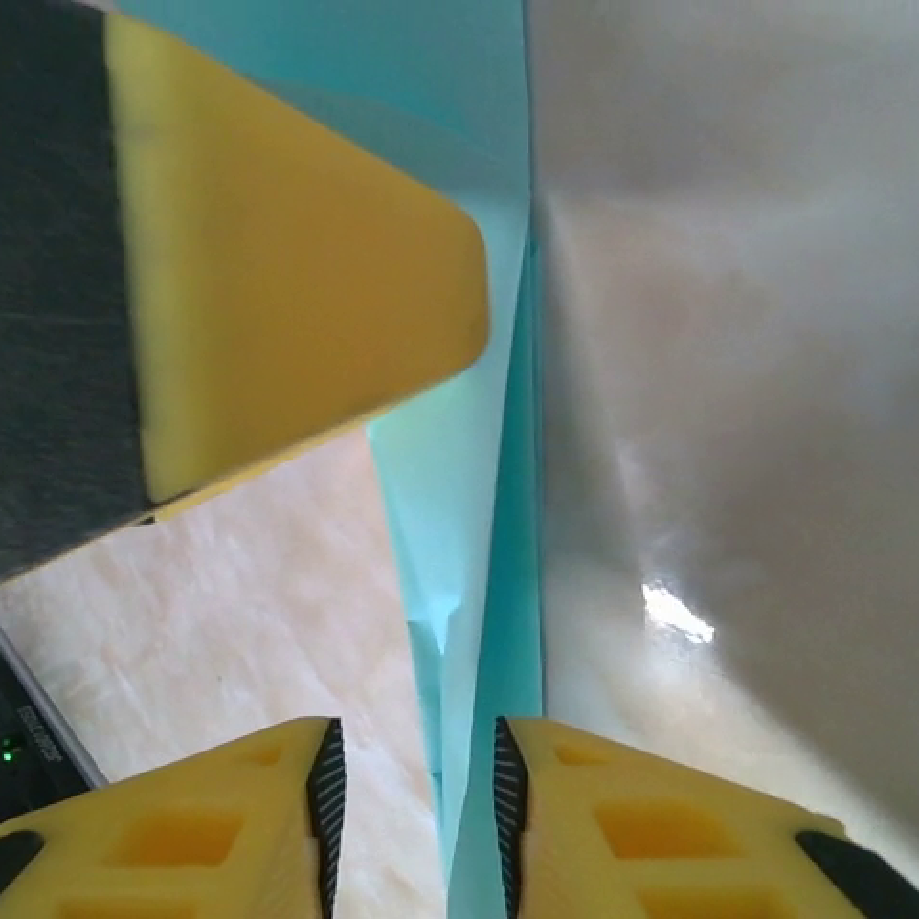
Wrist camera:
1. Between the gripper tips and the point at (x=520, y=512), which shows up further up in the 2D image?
the point at (x=520, y=512)
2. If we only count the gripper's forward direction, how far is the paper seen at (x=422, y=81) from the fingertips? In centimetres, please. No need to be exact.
7 centimetres
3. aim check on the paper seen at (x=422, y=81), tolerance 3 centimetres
nope
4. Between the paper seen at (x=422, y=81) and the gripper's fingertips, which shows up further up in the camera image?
the paper seen at (x=422, y=81)
